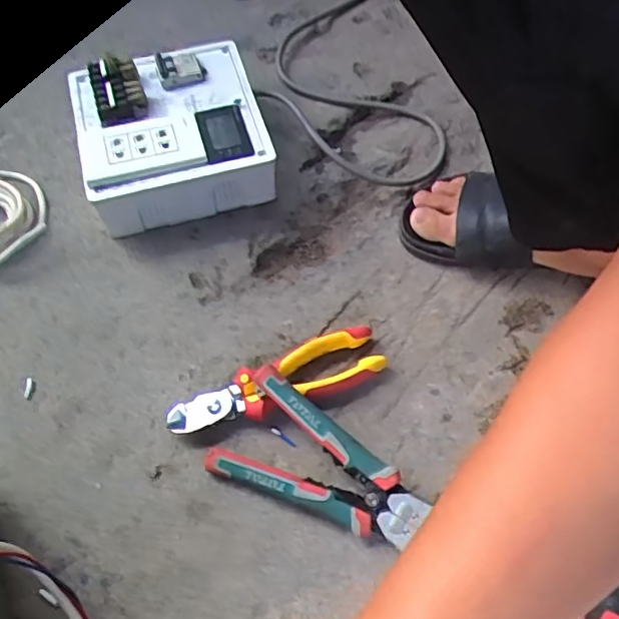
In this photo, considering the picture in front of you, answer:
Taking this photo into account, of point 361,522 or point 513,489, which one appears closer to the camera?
point 513,489

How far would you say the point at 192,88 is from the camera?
0.687 m

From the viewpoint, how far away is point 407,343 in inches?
23.20

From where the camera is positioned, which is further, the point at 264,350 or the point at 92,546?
the point at 264,350

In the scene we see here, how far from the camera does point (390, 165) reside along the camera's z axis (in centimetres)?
71.0

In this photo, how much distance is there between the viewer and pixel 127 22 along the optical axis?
840 millimetres

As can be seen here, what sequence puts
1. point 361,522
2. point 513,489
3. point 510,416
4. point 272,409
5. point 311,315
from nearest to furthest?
point 513,489, point 510,416, point 361,522, point 272,409, point 311,315

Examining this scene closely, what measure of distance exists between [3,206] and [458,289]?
1.684 ft

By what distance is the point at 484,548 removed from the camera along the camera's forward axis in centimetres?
24.0

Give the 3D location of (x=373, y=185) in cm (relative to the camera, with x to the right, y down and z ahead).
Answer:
(7.4, -14.4, 69.2)

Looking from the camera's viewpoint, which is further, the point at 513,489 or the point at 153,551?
the point at 153,551

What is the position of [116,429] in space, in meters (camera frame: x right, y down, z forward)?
(-0.178, 0.110, 0.546)

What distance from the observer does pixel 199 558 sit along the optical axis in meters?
0.493

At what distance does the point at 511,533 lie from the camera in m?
0.239

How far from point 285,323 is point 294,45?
1.497ft

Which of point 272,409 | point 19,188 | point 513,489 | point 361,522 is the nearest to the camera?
point 513,489

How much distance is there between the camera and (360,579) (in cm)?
48.7

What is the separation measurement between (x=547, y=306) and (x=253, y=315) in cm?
29.9

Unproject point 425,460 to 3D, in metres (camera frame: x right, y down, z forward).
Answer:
(0.104, 0.135, 0.533)

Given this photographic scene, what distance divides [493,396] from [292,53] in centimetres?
55.5

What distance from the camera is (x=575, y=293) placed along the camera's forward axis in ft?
2.010

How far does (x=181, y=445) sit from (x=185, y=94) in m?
0.399

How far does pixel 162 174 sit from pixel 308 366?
245 millimetres
